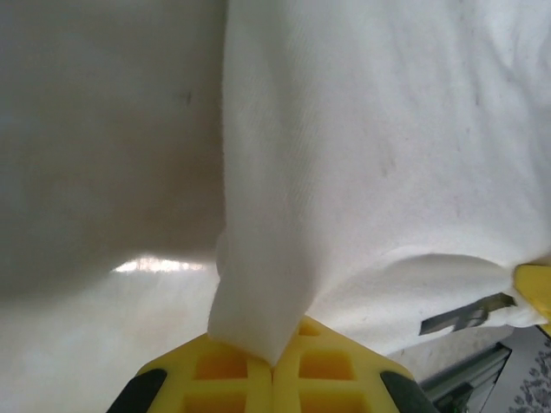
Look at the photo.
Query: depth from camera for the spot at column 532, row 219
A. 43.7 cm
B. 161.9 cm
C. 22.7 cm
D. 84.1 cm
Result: C
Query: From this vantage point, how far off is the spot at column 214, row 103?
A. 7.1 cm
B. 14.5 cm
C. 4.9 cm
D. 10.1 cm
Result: D
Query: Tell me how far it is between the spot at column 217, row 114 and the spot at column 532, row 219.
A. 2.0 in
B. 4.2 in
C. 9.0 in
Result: C
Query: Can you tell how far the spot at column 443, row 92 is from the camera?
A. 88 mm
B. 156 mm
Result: B
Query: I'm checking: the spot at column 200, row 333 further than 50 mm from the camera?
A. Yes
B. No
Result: A
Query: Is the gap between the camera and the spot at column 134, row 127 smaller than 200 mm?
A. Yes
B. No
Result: A
